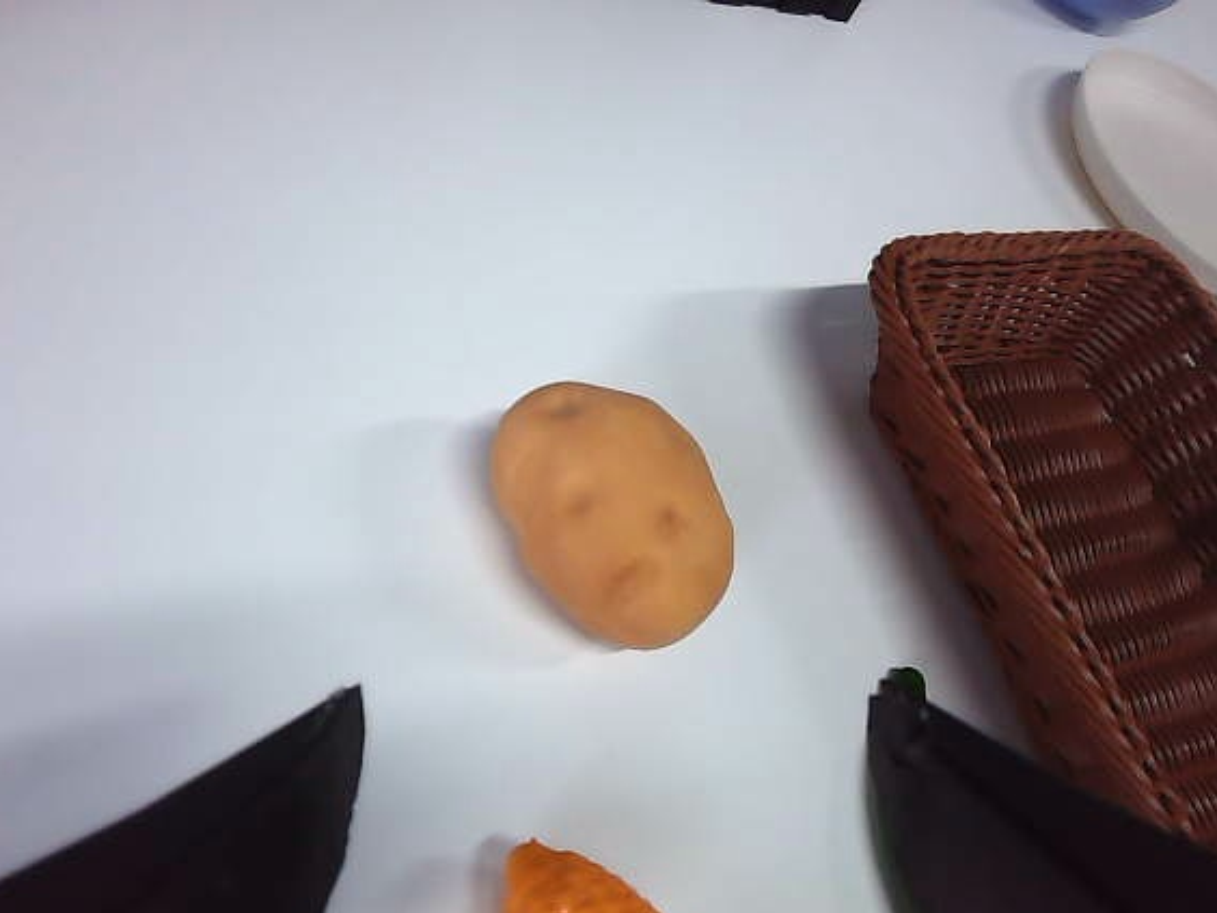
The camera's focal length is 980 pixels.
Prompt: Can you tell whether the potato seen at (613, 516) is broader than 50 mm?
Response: yes

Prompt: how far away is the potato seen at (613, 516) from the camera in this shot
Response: The distance between the lens and the potato seen at (613, 516) is 0.291 m.

